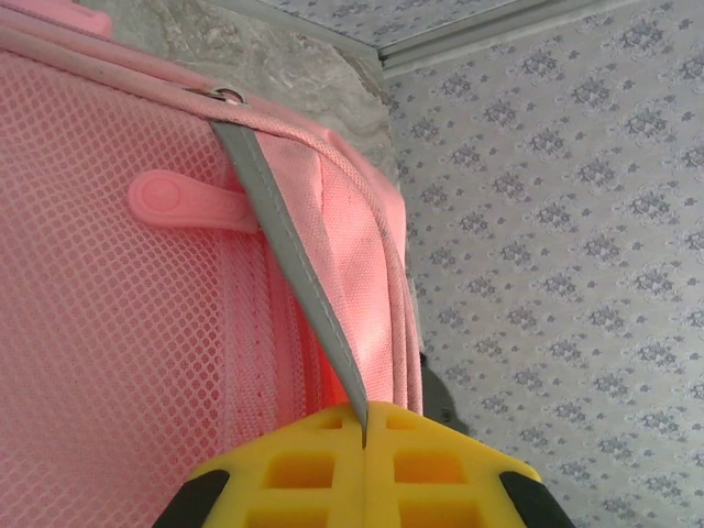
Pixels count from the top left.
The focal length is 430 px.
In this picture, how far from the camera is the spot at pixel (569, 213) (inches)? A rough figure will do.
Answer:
Somewhere near 27in.
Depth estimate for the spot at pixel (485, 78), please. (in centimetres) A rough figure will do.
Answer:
I'd estimate 69cm.
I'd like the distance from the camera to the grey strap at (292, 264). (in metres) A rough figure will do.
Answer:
It's roughly 0.09m from the lens.
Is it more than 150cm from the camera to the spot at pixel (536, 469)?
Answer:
no
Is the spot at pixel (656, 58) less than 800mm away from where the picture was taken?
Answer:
yes
